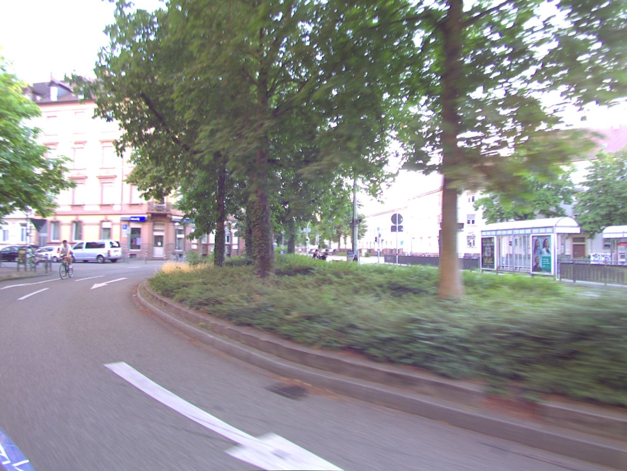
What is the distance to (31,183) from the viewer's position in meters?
18.9

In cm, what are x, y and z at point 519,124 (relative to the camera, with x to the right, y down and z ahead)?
(293, -154, 570)

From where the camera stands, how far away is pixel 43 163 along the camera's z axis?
1791cm

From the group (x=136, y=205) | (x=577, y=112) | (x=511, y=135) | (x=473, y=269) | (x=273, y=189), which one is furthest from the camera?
(x=136, y=205)

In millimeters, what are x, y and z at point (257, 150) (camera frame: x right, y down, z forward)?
(-1028, -1510, 7127)

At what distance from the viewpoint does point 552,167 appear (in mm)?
5685

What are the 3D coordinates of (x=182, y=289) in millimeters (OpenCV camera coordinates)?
(-3222, 1286, 9455)

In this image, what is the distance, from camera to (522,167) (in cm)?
609

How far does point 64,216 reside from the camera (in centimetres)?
3920

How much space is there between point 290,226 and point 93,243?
69.3 feet

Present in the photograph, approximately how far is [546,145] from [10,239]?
49511 mm

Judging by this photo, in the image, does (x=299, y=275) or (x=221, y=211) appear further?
(x=221, y=211)

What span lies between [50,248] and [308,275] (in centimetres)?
3322

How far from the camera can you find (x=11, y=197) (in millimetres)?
20043

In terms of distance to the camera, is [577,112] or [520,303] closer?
[577,112]

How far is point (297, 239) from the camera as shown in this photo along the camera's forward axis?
3078 cm

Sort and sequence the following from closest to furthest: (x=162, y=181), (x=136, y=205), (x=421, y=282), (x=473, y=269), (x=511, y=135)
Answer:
(x=511, y=135), (x=421, y=282), (x=162, y=181), (x=473, y=269), (x=136, y=205)

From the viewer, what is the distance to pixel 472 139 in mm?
5619

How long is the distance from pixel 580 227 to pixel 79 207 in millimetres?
41753

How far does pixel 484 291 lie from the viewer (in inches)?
280

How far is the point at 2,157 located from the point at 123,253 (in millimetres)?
22732

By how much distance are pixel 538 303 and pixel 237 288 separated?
568 centimetres

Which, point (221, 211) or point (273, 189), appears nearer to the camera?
point (273, 189)
